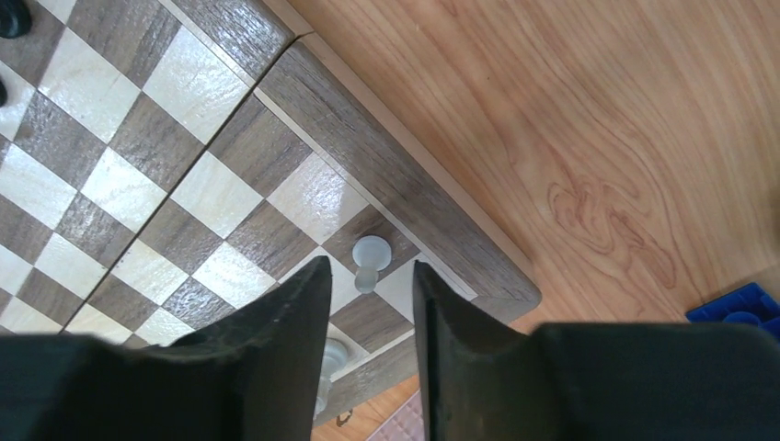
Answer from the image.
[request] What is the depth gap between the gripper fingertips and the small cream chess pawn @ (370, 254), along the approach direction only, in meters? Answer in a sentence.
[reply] The gripper's remaining advance to be level with the small cream chess pawn @ (370, 254) is 0.011 meters.
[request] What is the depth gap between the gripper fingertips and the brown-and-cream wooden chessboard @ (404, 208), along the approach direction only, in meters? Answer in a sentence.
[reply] The gripper's remaining advance to be level with the brown-and-cream wooden chessboard @ (404, 208) is 0.019 meters.
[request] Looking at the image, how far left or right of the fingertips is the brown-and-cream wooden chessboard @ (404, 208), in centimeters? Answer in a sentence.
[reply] The horizontal offset in the image from the tool tip to the brown-and-cream wooden chessboard @ (404, 208) is 1.3 centimeters to the right.
